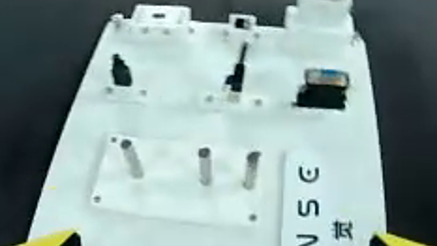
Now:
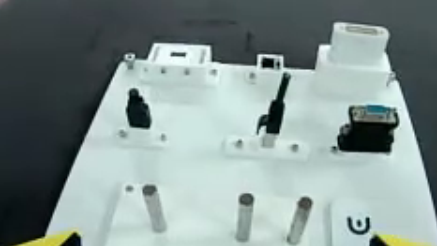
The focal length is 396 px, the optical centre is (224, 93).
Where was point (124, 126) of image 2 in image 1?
[110, 84]
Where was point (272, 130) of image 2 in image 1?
[236, 89]
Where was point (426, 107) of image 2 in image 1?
[388, 66]
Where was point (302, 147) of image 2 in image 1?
[265, 102]
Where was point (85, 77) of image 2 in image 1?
[77, 35]
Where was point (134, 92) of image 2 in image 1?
[116, 57]
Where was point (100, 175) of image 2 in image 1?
[89, 126]
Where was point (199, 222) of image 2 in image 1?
[171, 168]
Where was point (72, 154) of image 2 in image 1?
[65, 110]
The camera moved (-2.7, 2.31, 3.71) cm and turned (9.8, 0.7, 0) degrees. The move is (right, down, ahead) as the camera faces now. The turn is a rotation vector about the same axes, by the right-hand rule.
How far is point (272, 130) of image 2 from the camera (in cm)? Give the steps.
Same point in image 1: (236, 89)
Lens distortion: small
Corrected for the turn = (236, 89) rotated by (-9.8, -0.7, 0) degrees = (231, 157)
Disparity in x = 231 − 272 = -41 px
Pixels from centre = 231 − 224 = 7 px
Depth = (focal length × move right − pixels from centre × move ahead) / disparity = (396 × (-2.7) − 7 × 3.71) / (-41) = (-1069.2 − 25.97) / (-41) = -1095.17 / (-41) = 26.7 cm
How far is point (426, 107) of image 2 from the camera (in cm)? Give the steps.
Same point in image 1: (388, 66)
Lens distortion: too large to triangulate
Depth ≈ 32.0 cm
